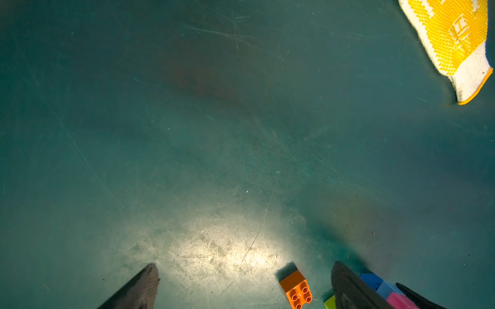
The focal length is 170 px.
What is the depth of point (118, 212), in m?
0.174
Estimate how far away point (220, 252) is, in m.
0.209
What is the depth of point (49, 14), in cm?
14.1
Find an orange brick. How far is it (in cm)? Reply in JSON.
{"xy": [294, 283], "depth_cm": 22.7}
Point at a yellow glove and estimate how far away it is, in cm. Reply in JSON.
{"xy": [449, 23], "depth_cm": 23.8}
